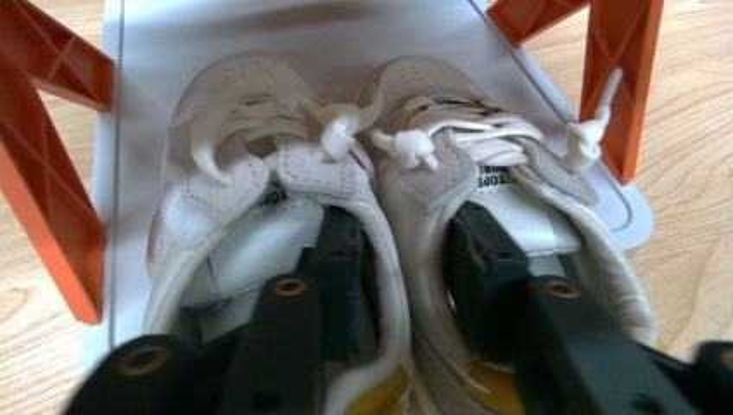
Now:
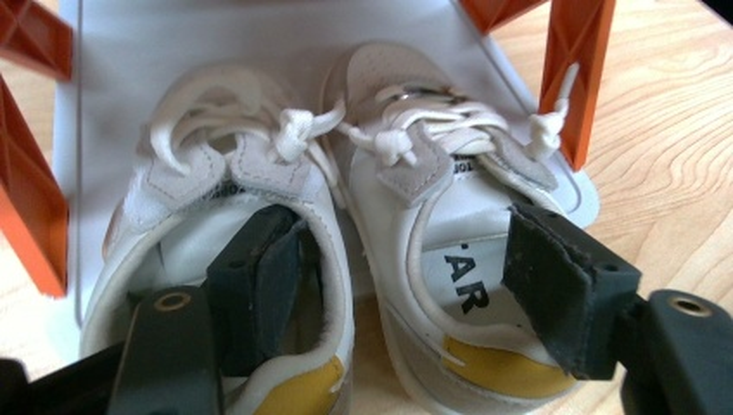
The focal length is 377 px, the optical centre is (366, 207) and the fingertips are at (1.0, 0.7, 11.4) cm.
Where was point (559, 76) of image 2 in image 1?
[600, 84]
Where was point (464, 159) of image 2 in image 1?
[495, 172]
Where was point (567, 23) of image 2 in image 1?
[608, 28]
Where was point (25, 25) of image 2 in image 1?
[68, 60]
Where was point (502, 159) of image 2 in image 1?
[534, 172]
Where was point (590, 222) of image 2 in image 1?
[645, 239]
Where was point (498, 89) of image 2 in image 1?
[534, 101]
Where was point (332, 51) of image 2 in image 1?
[363, 70]
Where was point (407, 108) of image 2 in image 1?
[435, 117]
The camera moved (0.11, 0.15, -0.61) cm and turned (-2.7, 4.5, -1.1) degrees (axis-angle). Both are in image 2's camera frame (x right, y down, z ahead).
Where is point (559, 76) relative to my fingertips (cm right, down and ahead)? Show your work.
Same point in image 1: (600, 84)
Lens distortion: small
With the camera's turn undone = (600, 84) rotated by (2.7, -4.5, 1.1) degrees = (566, 74)
Disparity in x = 566 - 559 = 7 px, too small to triangulate
Depth: about 19.2 cm
Right of the camera = (x - centre x) * depth / focal length = (559 - 366) * 19.2 / 377 = 9.8 cm
Down from the camera = (y - centre y) * depth / focal length = (76 - 207) * 19.2 / 377 = -6.7 cm
Offset = (right, down, depth) - fingertips = (9.8, -6.7, 19.2) - (1.0, 0.7, 11.4) = (8.8, -7.4, 7.8) cm
If I closed now, would that point be between the fingertips? no
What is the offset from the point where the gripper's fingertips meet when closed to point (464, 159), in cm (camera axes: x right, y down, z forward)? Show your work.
Same point in image 1: (495, 172)
Lens distortion: small
With the camera's turn undone = (495, 172) rotated by (2.7, -4.5, 1.1) degrees = (464, 157)
Disparity in y = 157 - 159 = -2 px, too small to triangulate
Depth: about 12.6 cm
Right of the camera = (x - centre x) * depth / focal length = (464 - 366) * 12.6 / 377 = 3.3 cm
Down from the camera = (y - centre y) * depth / focal length = (159 - 207) * 12.6 / 377 = -1.6 cm
Offset = (right, down, depth) - fingertips = (3.3, -1.6, 12.6) - (1.0, 0.7, 11.4) = (2.3, -2.3, 1.2) cm
If I closed now, would that point be between the fingertips? no
